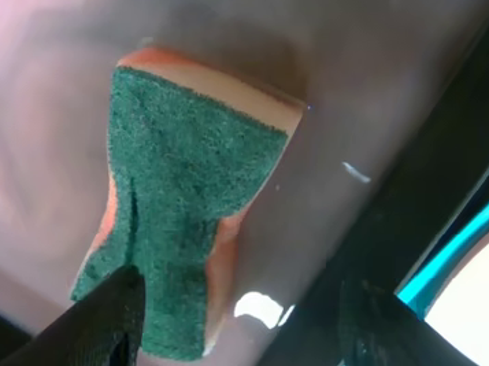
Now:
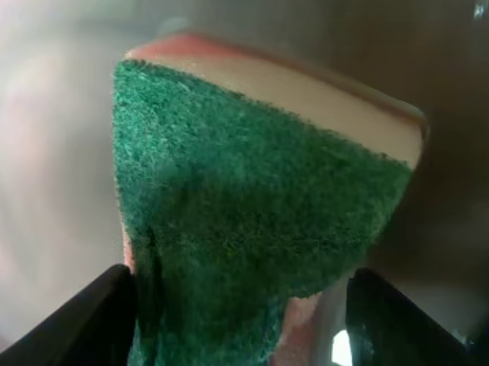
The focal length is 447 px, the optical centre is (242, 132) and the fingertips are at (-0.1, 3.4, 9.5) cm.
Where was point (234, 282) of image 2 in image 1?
[185, 202]
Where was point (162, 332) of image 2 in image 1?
[137, 240]
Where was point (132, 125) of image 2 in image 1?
[122, 107]
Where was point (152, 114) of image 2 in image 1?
[136, 100]
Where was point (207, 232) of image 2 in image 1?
[168, 173]
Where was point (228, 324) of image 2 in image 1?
[180, 230]
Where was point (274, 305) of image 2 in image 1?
[209, 221]
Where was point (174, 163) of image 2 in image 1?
[149, 131]
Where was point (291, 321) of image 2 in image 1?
[220, 237]
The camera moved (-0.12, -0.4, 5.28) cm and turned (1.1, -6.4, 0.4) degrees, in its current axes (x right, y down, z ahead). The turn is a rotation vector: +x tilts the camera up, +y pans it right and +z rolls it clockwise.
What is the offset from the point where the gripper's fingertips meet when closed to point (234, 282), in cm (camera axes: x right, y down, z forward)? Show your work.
Same point in image 1: (185, 202)
Lens distortion: small
Corrected for the turn = (185, 202) rotated by (-1.1, 6.4, -0.4) degrees = (236, 210)
Shift in y = 210 - 282 = -72 px
Pixels from centre = 210 - 132 = 78 px
Depth = (focal length * move down - pixels from centre * move ahead) / shift = (447 * (-0.4) - 78 * 5.28) / (-72) = (-178.8 - 411.84) / (-72) = -590.64 / (-72) = 8.2 cm
Right of the camera = (x - centre x) * depth / focal length = (234 - 242) * 8.2 / 447 = -0.1 cm
Down from the camera = (y - centre y) * depth / focal length = (282 - 132) * 8.2 / 447 = 2.8 cm
From the fingertips = (right, down, depth) - fingertips = (-0.1, 2.8, 8.2) - (-0.1, 3.4, 9.5) = (0.0, -0.6, -1.3) cm
Would the fingertips close on that exact spot? maybe
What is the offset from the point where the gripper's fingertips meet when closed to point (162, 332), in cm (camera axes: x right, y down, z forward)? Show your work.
Same point in image 1: (137, 240)
Lens distortion: small
Corrected for the turn = (137, 240) rotated by (-1.1, 6.4, -0.4) degrees = (189, 247)
Shift in y = 247 - 332 = -85 px
Pixels from centre = 247 - 132 = 115 px
Depth = (focal length * move down - pixels from centre * move ahead) / shift = (447 * (-0.4) - 115 * 5.28) / (-85) = (-178.8 - 607.2) / (-85) = -786 / (-85) = 9.2 cm
Right of the camera = (x - centre x) * depth / focal length = (162 - 242) * 9.2 / 447 = -1.6 cm
Down from the camera = (y - centre y) * depth / focal length = (332 - 132) * 9.2 / 447 = 4.1 cm
From the fingertips = (right, down, depth) - fingertips = (-1.6, 4.1, 9.2) - (-0.1, 3.4, 9.5) = (-1.5, 0.7, -0.3) cm
Would the fingertips close on that exact spot? yes
